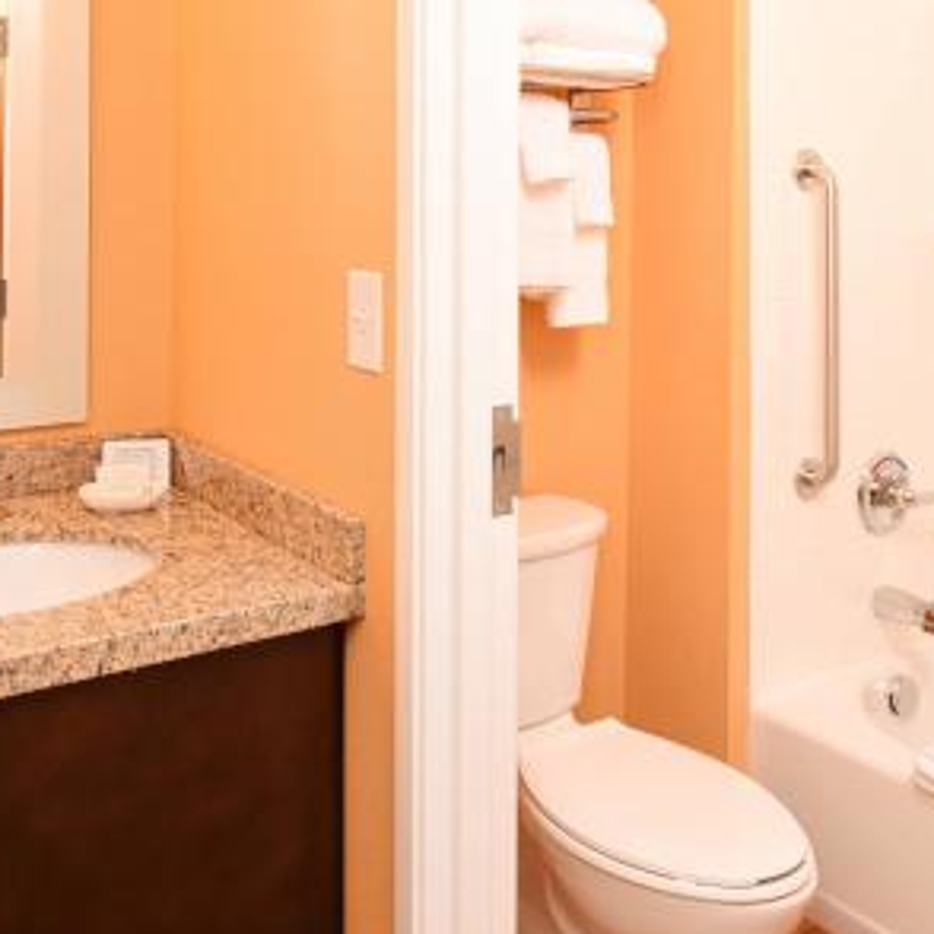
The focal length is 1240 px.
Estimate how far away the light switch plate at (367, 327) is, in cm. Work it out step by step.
Edge pixels: (366, 269), (365, 372)
Real size ≈ 11.7 cm
Size in the image = √((366 − 365)² + (372 − 269)²) = 103 px
Depth = focal length × real size ÷ size in the image = 1240 × 11.7 ÷ 103 = 140.9 cm
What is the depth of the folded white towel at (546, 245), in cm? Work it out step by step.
Edge pixels: (547, 184), (546, 295)
Real size ≈ 18.0 cm
Size in the image = √((547 − 546)² + (295 − 184)²) = 111 px
Depth = focal length × real size ÷ size in the image = 1240 × 18.0 ÷ 111 = 201.1 cm
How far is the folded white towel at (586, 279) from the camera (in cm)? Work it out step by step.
Edge pixels: (581, 231), (582, 327)
Real size ≈ 16.1 cm
Size in the image = √((582 − 581)² + (327 − 231)²) = 96 px
Depth = focal length × real size ÷ size in the image = 1240 × 16.1 ÷ 96 = 208.0 cm
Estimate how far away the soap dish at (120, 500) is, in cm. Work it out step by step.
Edge pixels: (77, 494), (163, 499)
Real size ≈ 12.9 cm
Size in the image = √((163 − 77)² + (499 − 494)²) = 86 px
Depth = focal length × real size ÷ size in the image = 1240 × 12.9 ÷ 86 = 186.0 cm
